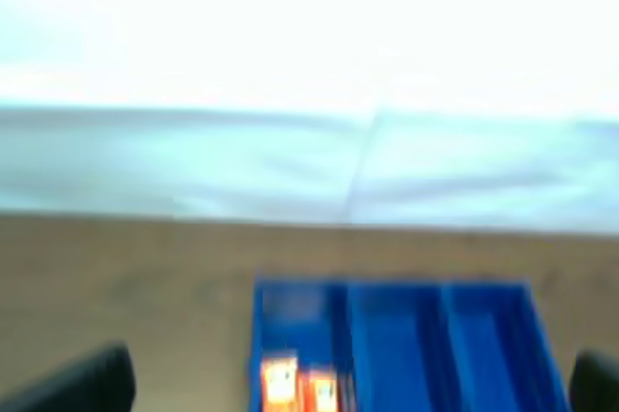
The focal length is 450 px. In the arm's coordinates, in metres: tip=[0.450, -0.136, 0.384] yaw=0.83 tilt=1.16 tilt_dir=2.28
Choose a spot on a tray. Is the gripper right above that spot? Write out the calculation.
Tray: at (393, 373)
Where the gripper would land: below the picture
Gap right in the picture ≈ 0.131 m
Gap up in the picture ≈ 0.138 m
Picture right, in the arm's axes = (cos(yaw), sin(yaw)) = (cos(0.83), sin(0.83)) = (0.675, 0.738)
Picture up, in the arm's axes = (-sin(yaw), cos(yaw)) = (-0.738, 0.675)
Move = gap right × picture right + gap up × picture up = 0.131 × (0.675, 0.738) + 0.138 × (-0.738, 0.675) = (-0.013, 0.190) m
New position = tip + move = (0.450, -0.136) + (-0.013, 0.190) = (0.437, 0.054) m
Length of the move = √((-0.013)² + 0.190²) = 0.190 m
Lined up (within 0.02 m)? 0.190 ≥ 0.02, so no
